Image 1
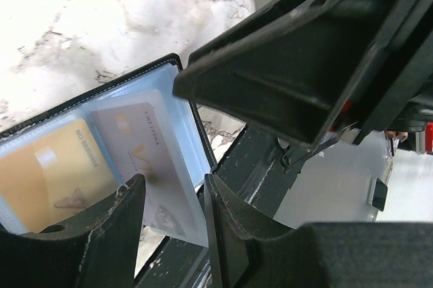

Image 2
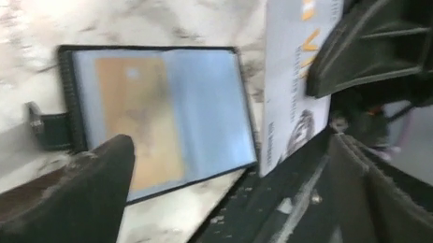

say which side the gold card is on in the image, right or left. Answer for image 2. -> left
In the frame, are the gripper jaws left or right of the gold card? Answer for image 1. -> right
